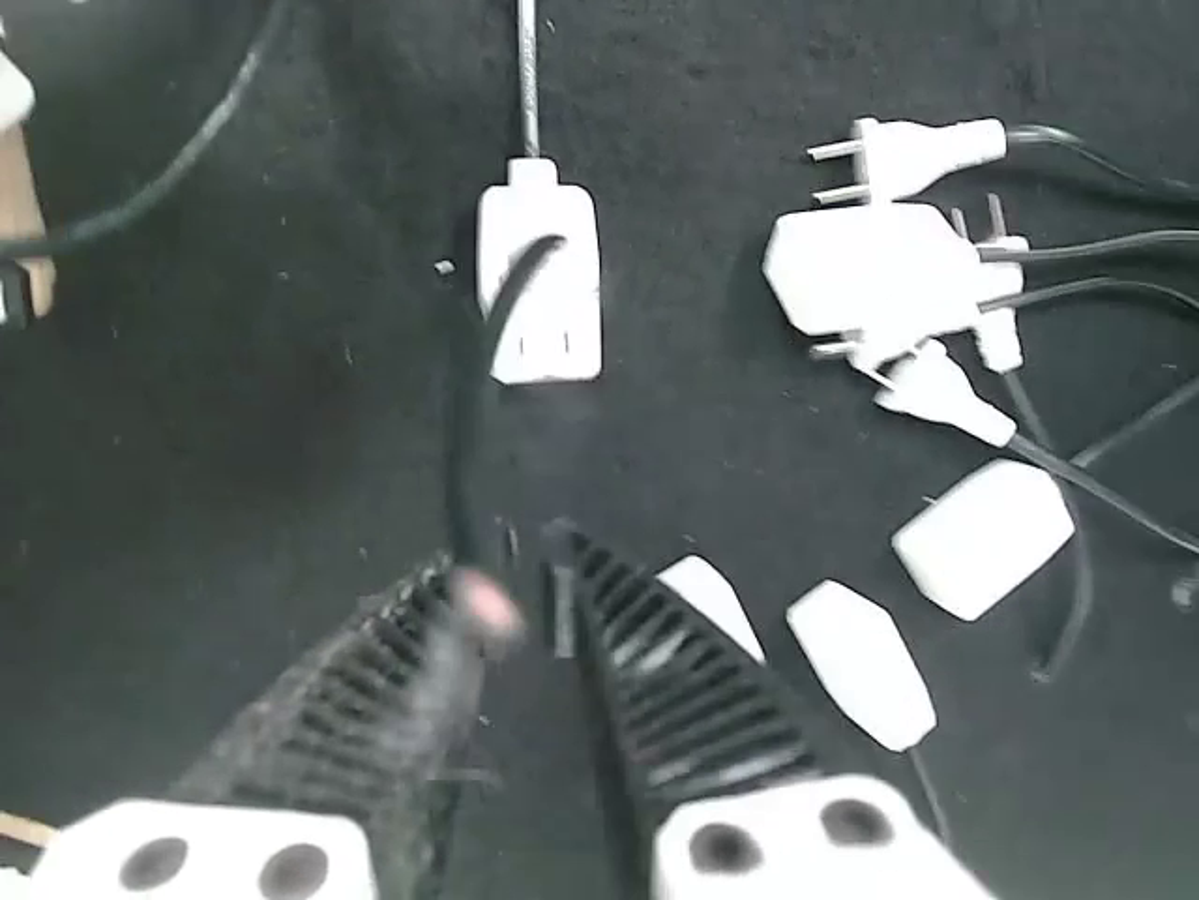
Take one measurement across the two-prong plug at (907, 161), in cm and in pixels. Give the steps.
True size ≈ 2.1 cm
Opposite edges: (907, 120), (907, 197)
Size in pixels = 197 − 120 = 77 px
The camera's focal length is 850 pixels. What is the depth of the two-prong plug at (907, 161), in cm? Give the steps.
Depth = focal length × true size / size in pixels = 850 × 2.1 / 77 = 23.2 cm
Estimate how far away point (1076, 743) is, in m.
0.319
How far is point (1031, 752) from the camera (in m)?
0.315
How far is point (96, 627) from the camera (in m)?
0.233
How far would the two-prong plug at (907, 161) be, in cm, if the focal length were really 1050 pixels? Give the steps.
Depth = focal length × true size / size in pixels = 1050 × 2.1 / 77 = 28.6 cm
